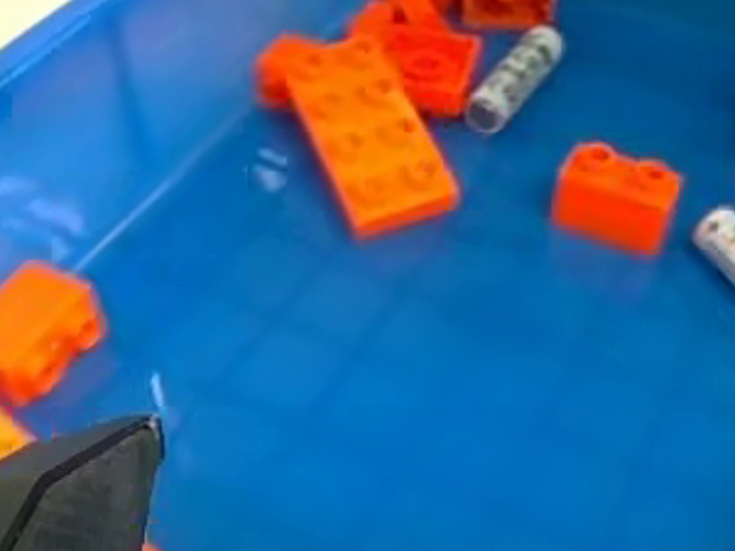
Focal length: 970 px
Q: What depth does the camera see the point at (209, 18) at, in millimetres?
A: approx. 270 mm
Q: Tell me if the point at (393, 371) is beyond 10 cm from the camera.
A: yes
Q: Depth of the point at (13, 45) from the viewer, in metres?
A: approx. 0.222 m
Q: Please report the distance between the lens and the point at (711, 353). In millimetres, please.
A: approx. 235 mm
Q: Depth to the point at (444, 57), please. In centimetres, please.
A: approx. 30.7 cm
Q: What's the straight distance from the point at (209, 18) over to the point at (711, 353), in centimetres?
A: approx. 15.9 cm
